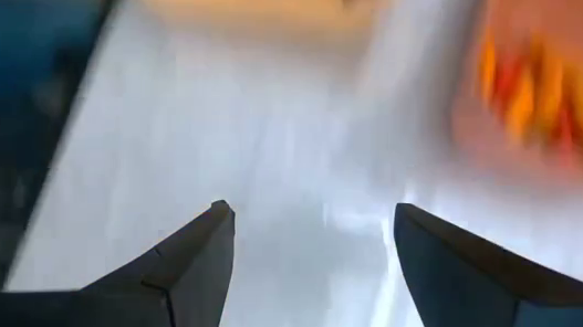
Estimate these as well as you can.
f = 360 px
The spot at pixel [569, 227] appears at a camera distance of 9.1 inches.
Along the camera's viewing axis, the spot at pixel [294, 101] is 10.0 inches out.
In this image, the depth of the spot at pixel [277, 229] is roughly 9.3 inches.
The spot at pixel [273, 50] sits 10.3 inches from the camera.
Straight-line distance, the spot at pixel [569, 227] to the spot at pixel [277, 229]: 7.3 inches.
The spot at pixel [273, 50] and the spot at pixel [82, 82] sit about 5.8 inches from each other.
The range from the camera to the spot at pixel [516, 223] is 9.1 inches.
The camera is separated from the spot at pixel [82, 82] by 10.4 inches.
